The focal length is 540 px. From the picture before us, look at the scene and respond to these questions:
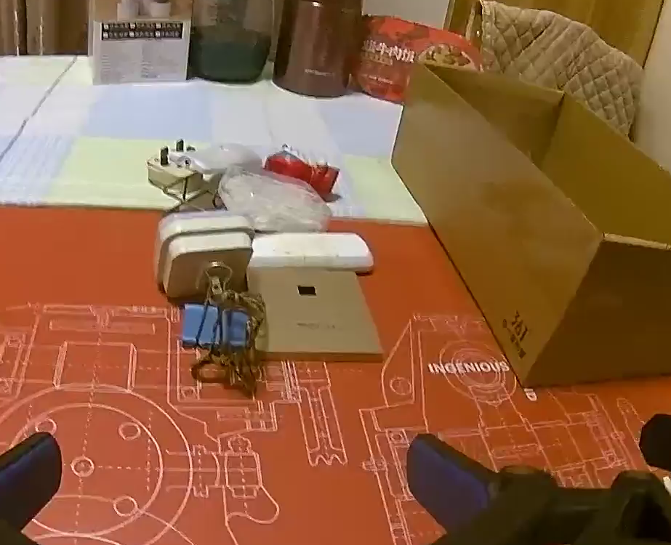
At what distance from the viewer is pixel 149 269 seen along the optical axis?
1.263 ft

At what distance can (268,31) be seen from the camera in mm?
729

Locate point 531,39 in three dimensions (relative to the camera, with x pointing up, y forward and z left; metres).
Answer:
(0.404, 0.850, -0.356)

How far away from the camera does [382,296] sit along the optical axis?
422 mm

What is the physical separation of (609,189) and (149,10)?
59.6 centimetres

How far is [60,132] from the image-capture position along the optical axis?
0.530 m

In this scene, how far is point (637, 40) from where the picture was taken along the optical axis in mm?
949

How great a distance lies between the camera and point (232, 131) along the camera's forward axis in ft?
1.991

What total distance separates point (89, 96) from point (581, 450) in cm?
66.1

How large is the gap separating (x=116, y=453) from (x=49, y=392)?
59 millimetres

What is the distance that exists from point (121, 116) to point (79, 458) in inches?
17.98

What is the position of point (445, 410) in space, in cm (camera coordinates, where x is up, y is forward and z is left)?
(-8.7, 34.0, -7.3)

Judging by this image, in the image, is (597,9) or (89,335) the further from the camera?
(597,9)

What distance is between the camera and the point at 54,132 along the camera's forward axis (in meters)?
0.530

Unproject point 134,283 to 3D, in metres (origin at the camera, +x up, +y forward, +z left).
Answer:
(-0.007, 0.369, 0.143)

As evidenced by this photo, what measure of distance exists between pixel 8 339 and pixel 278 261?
7.98 inches

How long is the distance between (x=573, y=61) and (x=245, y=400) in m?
0.897

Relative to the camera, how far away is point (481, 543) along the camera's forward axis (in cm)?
7.2

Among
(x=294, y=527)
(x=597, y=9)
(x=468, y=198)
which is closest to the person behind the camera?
(x=294, y=527)

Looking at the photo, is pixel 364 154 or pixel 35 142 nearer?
pixel 35 142

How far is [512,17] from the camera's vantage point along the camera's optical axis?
0.819m

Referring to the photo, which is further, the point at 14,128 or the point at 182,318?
the point at 14,128

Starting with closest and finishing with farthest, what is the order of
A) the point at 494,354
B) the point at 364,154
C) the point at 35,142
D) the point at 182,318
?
the point at 182,318
the point at 494,354
the point at 35,142
the point at 364,154
